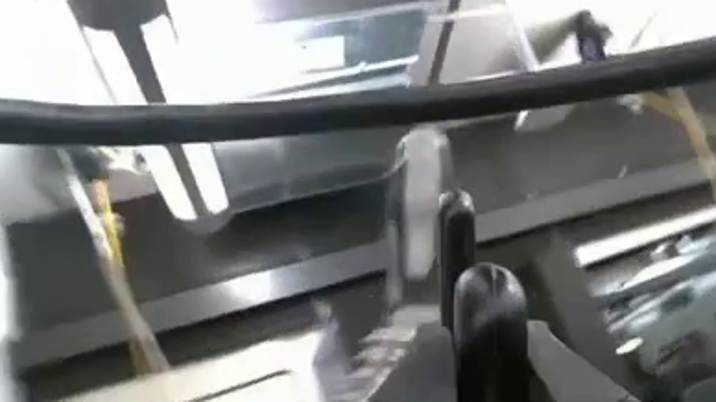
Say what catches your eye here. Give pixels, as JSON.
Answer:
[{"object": "silver shaft", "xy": [419, 218]}]

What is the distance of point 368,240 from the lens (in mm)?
3590

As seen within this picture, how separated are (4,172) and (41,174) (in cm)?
15.5

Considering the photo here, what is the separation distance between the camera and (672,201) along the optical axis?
3.722 meters

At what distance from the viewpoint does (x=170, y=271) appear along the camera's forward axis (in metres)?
3.520

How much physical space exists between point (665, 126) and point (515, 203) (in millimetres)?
1225

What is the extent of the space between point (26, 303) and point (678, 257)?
378.5 cm

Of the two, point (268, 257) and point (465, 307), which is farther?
point (268, 257)

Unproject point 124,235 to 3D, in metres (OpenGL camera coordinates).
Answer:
(-1.323, -0.203, -3.604)

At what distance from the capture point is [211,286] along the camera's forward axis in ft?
11.390

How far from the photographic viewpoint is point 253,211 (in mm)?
3672

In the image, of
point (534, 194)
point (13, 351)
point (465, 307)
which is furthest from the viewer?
point (534, 194)

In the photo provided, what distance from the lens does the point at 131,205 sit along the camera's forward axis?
3.683 meters

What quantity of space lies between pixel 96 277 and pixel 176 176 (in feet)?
4.848

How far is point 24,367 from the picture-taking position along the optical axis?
324.9 cm

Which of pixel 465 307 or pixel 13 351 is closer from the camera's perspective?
pixel 465 307

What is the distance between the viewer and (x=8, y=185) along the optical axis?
3.256 metres

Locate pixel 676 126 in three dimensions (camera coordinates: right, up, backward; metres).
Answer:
(2.172, 0.517, -3.911)
